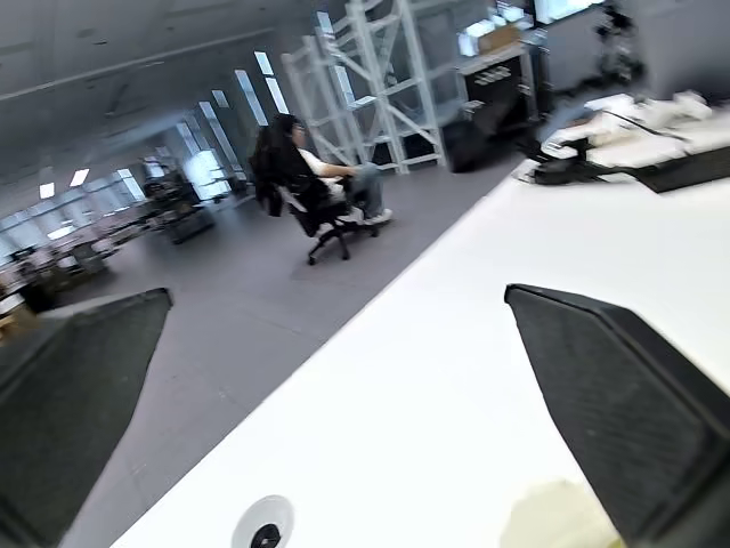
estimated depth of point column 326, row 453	15.3in
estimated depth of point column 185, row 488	16.7in
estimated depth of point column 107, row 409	2.7in
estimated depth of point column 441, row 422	14.4in
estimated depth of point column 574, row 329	2.7in
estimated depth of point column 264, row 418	19.0in
